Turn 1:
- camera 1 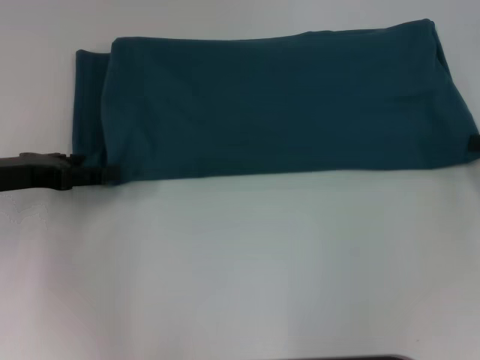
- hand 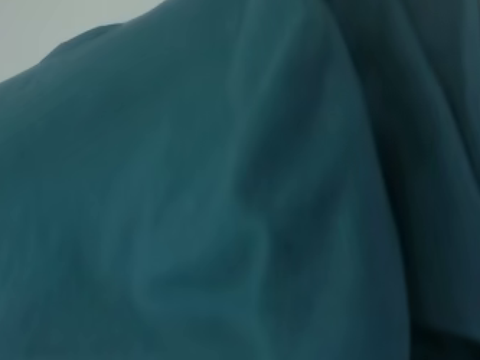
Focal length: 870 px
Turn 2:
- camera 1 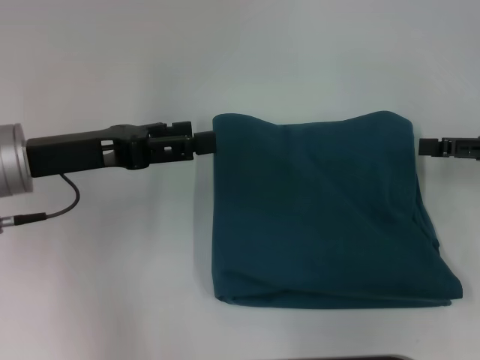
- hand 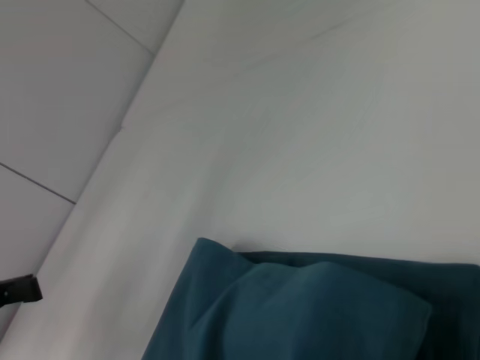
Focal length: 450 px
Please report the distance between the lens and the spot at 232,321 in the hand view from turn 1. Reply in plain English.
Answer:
It's about 0.261 metres away.
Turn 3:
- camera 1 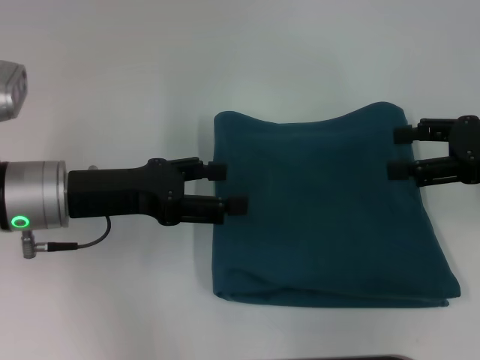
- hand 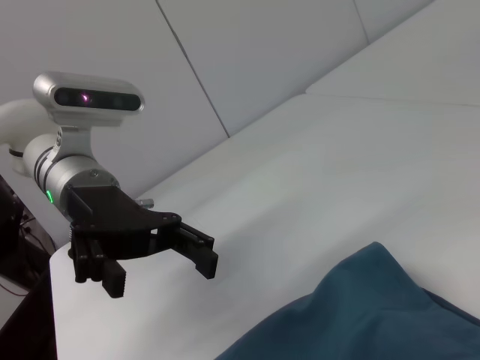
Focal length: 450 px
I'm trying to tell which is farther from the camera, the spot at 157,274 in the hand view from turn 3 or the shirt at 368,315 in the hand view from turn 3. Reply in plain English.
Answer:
The spot at 157,274 in the hand view from turn 3 is further away.
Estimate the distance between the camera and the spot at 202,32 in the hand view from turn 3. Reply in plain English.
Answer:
The camera is 0.877 metres from the spot at 202,32 in the hand view from turn 3.
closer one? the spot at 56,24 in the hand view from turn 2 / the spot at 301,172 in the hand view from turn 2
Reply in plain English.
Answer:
The spot at 301,172 in the hand view from turn 2 is closer to the camera.
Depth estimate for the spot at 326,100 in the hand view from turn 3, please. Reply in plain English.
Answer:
It's roughly 0.853 metres from the lens.
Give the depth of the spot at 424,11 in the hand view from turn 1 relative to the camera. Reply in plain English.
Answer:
Roughly 0.284 metres.
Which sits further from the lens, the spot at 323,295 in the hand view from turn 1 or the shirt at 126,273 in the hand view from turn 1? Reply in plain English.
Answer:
Probably the shirt at 126,273 in the hand view from turn 1.
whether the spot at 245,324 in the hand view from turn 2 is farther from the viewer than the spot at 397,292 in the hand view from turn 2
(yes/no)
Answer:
Yes
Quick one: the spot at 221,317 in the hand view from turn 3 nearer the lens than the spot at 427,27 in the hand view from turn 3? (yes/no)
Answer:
Yes
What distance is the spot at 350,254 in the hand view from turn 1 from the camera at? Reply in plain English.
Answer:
It's about 0.244 metres away.
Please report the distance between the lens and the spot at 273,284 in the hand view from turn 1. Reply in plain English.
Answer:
0.253 metres, roughly.
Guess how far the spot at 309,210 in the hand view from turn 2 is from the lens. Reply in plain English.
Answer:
I'd estimate 0.375 metres.
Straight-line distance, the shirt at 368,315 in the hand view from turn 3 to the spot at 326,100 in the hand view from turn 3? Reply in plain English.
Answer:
Straight line: 0.607 metres.
